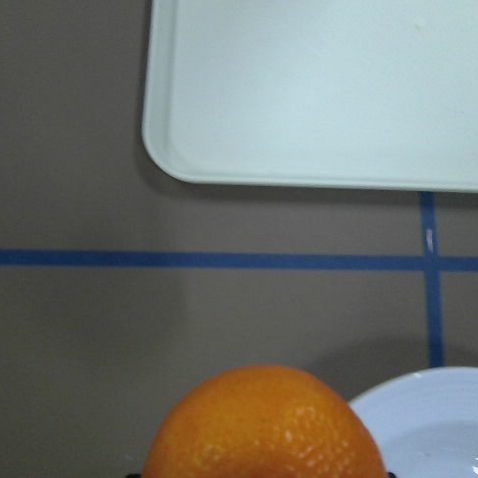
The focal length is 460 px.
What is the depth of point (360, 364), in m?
0.280
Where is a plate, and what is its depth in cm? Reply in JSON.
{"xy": [456, 422], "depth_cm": 24.6}
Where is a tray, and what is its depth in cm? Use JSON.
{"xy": [416, 95], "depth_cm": 31.9}
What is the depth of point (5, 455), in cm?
25.4
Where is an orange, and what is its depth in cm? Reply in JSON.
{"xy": [257, 420], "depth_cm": 15.6}
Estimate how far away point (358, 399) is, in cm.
24.1
